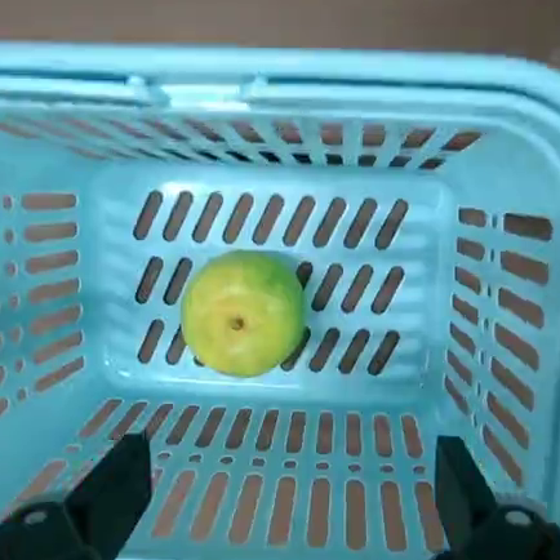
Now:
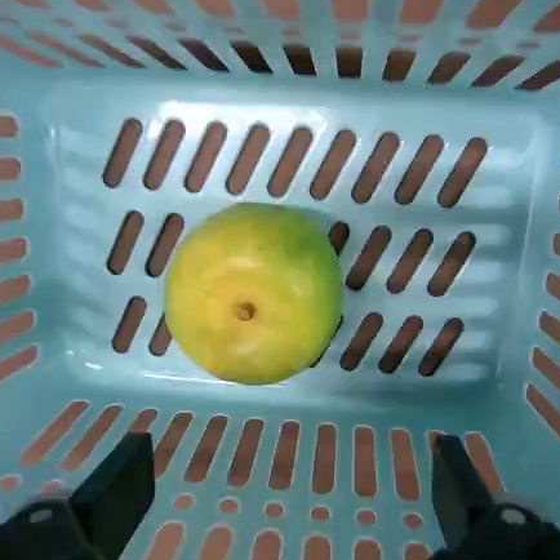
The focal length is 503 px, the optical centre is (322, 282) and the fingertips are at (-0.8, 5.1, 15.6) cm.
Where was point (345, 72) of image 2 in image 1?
[301, 160]
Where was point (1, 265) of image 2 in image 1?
[63, 297]
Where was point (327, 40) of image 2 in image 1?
[283, 145]
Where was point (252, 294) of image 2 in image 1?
[241, 312]
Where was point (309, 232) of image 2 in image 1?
[280, 269]
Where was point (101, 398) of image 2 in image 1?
[130, 396]
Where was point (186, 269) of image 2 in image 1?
[195, 297]
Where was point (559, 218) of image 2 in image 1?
[456, 256]
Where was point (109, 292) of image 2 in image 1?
[136, 317]
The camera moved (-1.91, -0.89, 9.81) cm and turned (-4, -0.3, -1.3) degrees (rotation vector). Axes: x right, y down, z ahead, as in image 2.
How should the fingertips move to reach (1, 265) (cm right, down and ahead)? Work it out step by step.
Same point in image 1: (63, 297)
Lens distortion: small
Without the rotation = (63, 297) rotated by (4, 0.3, 1.3) degrees = (66, 256)
Disparity in x = 66 - 1 = 65 px
Pixels from centre = 66 - 322 = -256 px
Depth = (focal length * move right - pixels from centre * move ahead) / disparity = (503 * (-1.91) - (-256) * 9.81) / 65 = (-960.73 - (-2511.36)) / 65 = 1550.63 / 65 = 23.9 cm
Right of the camera = (x - centre x) * depth / focal length = (1 - 322) * 23.9 / 503 = -15.3 cm
Down from the camera = (y - centre y) * depth / focal length = (265 - 282) * 23.9 / 503 = -0.8 cm
Offset = (right, down, depth) - fingertips = (-15.3, -0.8, 23.9) - (-0.8, 5.1, 15.6) = (-14.5, -5.9, 8.3) cm
Would the fingertips close on that exact spot? no
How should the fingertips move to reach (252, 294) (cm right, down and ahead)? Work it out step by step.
Same point in image 1: (241, 312)
Lens distortion: small
Without the rotation = (241, 312) rotated by (4, 0.3, 1.3) degrees = (244, 275)
Disparity in y = 275 - 294 = -19 px
Pixels from centre = 275 - 282 = -7 px
Depth = (focal length * move down - pixels from centre * move ahead) / disparity = (503 * (-0.89) - (-7) * 9.81) / (-19) = (-447.67 - (-68.67)) / (-19) = -379 / (-19) = 19.9 cm
Right of the camera = (x - centre x) * depth / focal length = (252 - 322) * 19.9 / 503 = -2.8 cm
Down from the camera = (y - centre y) * depth / focal length = (294 - 282) * 19.9 / 503 = 0.5 cm
Offset = (right, down, depth) - fingertips = (-2.8, 0.5, 19.9) - (-0.8, 5.1, 15.6) = (-2.0, -4.6, 4.3) cm
Would the fingertips close on that exact spot? no
